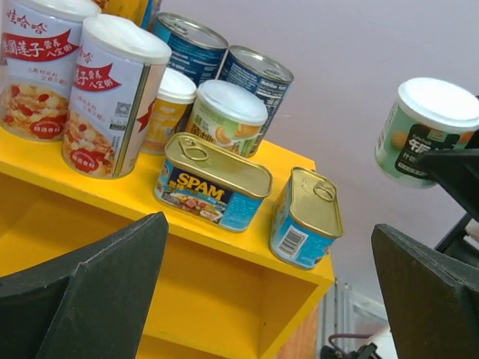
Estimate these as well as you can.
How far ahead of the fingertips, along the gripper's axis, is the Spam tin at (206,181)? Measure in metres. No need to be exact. 0.11 m.
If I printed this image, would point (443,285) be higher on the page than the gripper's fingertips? No.
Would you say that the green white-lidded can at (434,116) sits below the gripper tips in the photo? No.
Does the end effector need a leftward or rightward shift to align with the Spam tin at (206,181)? Left.
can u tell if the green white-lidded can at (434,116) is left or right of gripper Right.
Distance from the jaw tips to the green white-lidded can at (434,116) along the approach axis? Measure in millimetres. 124 mm.
